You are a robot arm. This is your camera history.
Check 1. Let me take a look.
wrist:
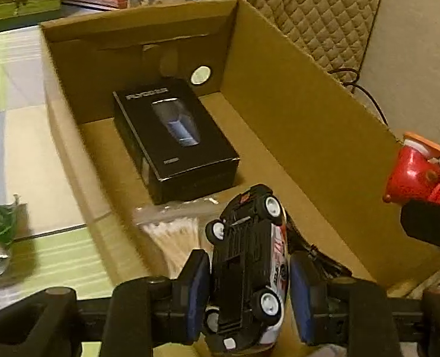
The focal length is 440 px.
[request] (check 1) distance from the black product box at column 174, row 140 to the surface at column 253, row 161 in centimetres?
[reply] ~9.9 cm.
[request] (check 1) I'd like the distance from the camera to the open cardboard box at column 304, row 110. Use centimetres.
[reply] ~40.2 cm.
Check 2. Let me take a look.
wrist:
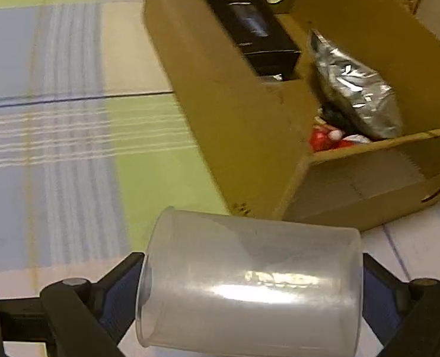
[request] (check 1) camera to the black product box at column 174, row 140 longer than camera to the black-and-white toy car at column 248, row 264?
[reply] Yep.
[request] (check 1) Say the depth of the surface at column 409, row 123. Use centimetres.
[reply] ~89.3 cm.
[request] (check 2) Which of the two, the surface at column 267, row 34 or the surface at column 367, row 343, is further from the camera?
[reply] The surface at column 267, row 34.
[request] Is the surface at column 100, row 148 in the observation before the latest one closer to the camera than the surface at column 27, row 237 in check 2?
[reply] Nope.
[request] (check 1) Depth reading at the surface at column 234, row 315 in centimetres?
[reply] ~14.0 cm.
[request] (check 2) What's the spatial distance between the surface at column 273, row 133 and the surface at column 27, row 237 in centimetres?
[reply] ~19.9 cm.
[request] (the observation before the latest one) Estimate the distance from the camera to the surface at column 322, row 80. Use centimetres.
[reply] ~36.8 cm.
